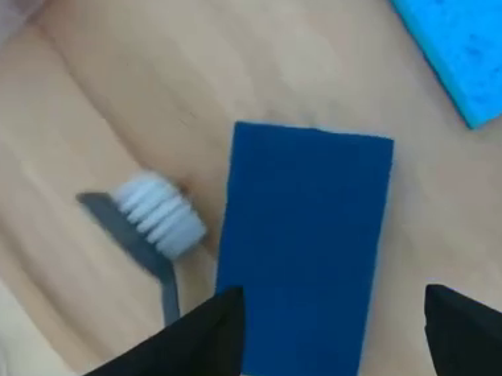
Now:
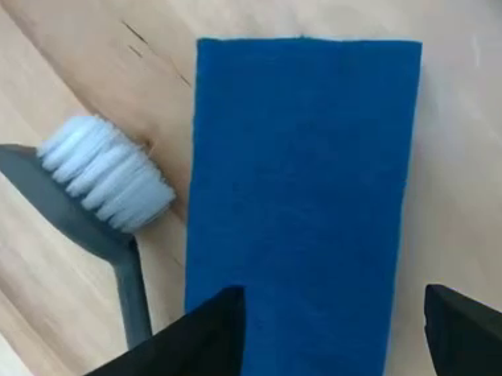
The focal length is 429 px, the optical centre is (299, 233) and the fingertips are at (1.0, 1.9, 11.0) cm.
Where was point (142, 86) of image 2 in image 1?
[184, 146]
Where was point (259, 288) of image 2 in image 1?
[266, 297]
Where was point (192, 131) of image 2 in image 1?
[226, 186]
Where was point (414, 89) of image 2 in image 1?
[387, 171]
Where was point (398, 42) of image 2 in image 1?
[378, 138]
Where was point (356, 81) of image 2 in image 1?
[349, 163]
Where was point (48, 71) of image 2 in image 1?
[106, 128]
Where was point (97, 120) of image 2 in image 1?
[160, 179]
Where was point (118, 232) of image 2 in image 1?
[166, 260]
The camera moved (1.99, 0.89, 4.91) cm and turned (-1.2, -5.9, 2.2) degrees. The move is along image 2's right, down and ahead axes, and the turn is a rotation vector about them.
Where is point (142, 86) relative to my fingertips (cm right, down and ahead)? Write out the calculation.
Match in image 1: (184, 146)
Lens distortion: small
Corrected for the turn = (184, 146) rotated by (1.2, 5.9, -2.2) degrees = (227, 142)
Shift in x = 227 - 142 = 85 px
Pixels from centre = 227 - 299 = -72 px
Depth = (focal length × move right - pixels from centre × move ahead) / shift = (429 × 1.99 - (-72) × 4.91) / 85 = (853.71 - (-353.52)) / 85 = 1207.23 / 85 = 14.2 cm
Right of the camera = (x - centre x) × depth / focal length = (142 - 299) × 14.2 / 429 = -5.2 cm
Down from the camera = (y - centre y) × depth / focal length = (86 - 233) × 14.2 / 429 = -4.9 cm
From the fingertips = (right, down, depth) - fingertips = (-5.2, -4.9, 14.2) - (1.0, 1.9, 11.0) = (-6.2, -6.8, 3.2) cm
Between the fingers? no
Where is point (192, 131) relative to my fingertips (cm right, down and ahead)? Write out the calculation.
Match in image 1: (226, 186)
Lens distortion: small
Corrected for the turn = (226, 186) rotated by (1.2, 5.9, -2.2) degrees = (269, 179)
Shift in x = 269 - 192 = 77 px
Pixels from centre = 269 - 299 = -30 px
Depth = (focal length × move right - pixels from centre × move ahead) / shift = (429 × 1.99 - (-30) × 4.91) / 77 = (853.71 - (-147.3)) / 77 = 1001.01 / 77 = 13.0 cm
Right of the camera = (x - centre x) × depth / focal length = (192 - 299) × 13.0 / 429 = -3.2 cm
Down from the camera = (y - centre y) × depth / focal length = (131 - 233) × 13.0 / 429 = -3.1 cm
From the fingertips = (right, down, depth) - fingertips = (-3.2, -3.1, 13.0) - (1.0, 1.9, 11.0) = (-4.2, -5.0, 2.0) cm
Between the fingers? no
